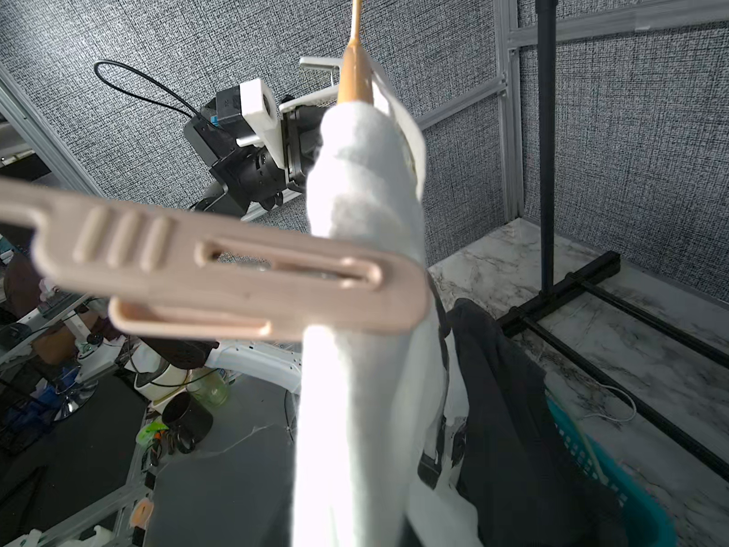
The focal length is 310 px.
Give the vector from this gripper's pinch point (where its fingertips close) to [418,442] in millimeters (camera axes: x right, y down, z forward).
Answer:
(19, -12, -24)

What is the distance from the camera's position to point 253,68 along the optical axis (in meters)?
0.622

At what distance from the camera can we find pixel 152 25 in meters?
0.532

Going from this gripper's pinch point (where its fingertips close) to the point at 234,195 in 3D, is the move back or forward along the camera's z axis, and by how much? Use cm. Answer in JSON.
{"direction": "forward", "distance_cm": 28.5}

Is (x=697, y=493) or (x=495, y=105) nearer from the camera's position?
(x=697, y=493)

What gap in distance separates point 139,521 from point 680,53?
0.859 meters

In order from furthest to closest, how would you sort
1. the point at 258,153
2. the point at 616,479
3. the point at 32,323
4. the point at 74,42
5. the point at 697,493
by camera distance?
the point at 32,323, the point at 74,42, the point at 697,493, the point at 616,479, the point at 258,153

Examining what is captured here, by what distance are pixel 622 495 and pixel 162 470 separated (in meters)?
0.537

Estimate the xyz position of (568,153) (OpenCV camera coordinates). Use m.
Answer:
(0.525, -0.291, 0.831)

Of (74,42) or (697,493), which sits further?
(74,42)

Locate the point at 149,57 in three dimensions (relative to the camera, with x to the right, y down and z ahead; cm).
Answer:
(-41.9, -39.2, 55.0)

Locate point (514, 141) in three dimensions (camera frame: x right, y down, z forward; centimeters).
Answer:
(43.6, -36.3, 92.6)

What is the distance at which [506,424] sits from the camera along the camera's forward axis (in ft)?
1.605

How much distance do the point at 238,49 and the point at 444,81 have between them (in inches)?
19.94

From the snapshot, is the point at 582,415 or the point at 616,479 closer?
the point at 616,479

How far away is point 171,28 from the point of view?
54.4cm

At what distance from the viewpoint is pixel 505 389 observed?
531mm

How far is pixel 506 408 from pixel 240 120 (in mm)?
526

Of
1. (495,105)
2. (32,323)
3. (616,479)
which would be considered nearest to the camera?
(616,479)

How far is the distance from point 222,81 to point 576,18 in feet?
2.441

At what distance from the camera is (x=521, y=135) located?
0.923 m

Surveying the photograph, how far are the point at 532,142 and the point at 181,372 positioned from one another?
46.09 inches

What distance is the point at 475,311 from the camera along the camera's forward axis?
611 millimetres

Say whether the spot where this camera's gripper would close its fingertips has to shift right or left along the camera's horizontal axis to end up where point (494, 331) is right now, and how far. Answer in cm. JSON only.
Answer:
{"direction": "right", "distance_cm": 24.3}

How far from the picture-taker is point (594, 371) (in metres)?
0.593

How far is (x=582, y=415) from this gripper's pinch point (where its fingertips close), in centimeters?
63.8

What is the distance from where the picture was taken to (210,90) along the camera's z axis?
61.0 cm
